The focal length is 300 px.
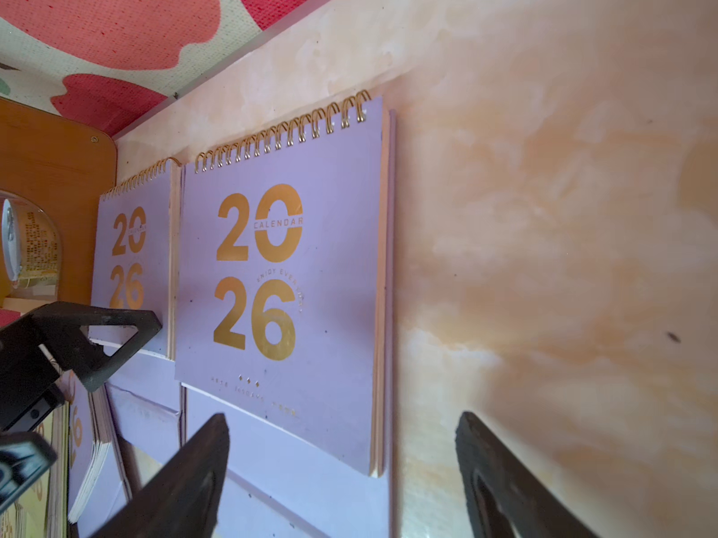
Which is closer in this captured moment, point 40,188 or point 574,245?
point 574,245

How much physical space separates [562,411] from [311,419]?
0.094 m

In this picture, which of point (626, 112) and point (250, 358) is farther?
point (250, 358)

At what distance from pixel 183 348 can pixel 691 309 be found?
0.234m

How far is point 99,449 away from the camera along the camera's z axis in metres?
0.255

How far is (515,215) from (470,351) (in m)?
0.047

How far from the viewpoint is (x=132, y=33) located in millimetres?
218

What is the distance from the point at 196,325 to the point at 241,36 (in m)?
0.199

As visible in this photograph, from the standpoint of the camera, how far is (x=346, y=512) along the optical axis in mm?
135

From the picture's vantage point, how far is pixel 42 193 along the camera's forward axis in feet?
0.846

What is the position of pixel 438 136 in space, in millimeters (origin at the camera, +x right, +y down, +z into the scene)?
(32, -50, 123)

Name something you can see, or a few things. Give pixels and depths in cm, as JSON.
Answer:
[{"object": "lilac calendar", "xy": [278, 289], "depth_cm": 15.0}]

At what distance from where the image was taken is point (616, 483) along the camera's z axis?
0.301ft

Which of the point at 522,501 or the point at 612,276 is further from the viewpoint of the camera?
the point at 612,276

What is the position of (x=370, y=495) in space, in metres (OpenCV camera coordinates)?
(0.004, 0.088, 0.129)

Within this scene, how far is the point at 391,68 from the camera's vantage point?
13.6 cm

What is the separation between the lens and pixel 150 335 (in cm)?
20.0

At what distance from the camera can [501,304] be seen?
10.9cm
